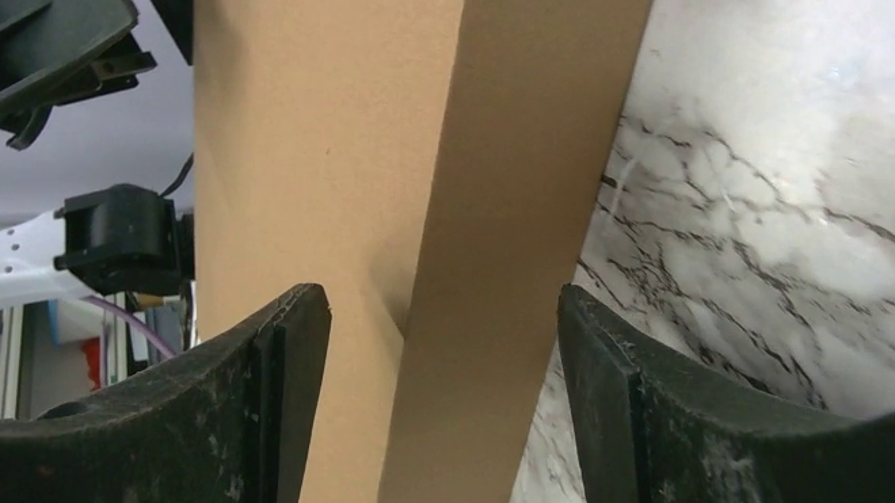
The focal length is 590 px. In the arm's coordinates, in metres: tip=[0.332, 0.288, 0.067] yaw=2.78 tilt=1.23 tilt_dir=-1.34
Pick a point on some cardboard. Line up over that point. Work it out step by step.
Cardboard: at (421, 21)
Where the gripper would land: (441, 295)
Error right in the image ≈ 0.012 m, ignoring height (the point only appears left of the landing spot because of the viewpoint)
Error up in the image ≈ 0.064 m
Image right, in the arm's axes = (cos(yaw), sin(yaw)) = (cos(2.78), sin(2.78)) = (-0.935, 0.354)
Image up, in the arm's axes = (-sin(yaw), cos(yaw)) = (-0.354, -0.935)
Move = error right × image right + error up × image up = 0.012 × (-0.935, 0.354) + 0.064 × (-0.354, -0.935) = (-0.034, -0.056) m
New position = tip + move = (0.332, 0.288) + (-0.034, -0.056) = (0.298, 0.232) m
Distance to move = √((-0.034)² + (-0.056)²) = 0.066 m
Lined up to begin with (within 0.02 m)? 0.066 ≥ 0.02, so no
